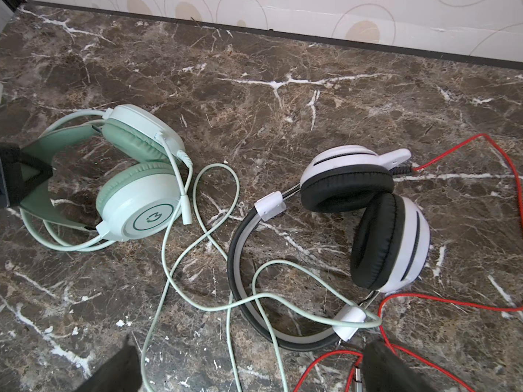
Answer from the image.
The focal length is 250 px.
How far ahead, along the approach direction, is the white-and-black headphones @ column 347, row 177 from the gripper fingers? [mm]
Approximately 171 mm
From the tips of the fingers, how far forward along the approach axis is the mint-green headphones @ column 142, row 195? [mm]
Approximately 195 mm
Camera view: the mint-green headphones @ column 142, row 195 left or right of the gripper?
Left
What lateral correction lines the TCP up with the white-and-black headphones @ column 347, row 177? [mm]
96 mm right
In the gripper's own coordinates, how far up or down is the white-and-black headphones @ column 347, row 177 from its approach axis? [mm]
8 mm up
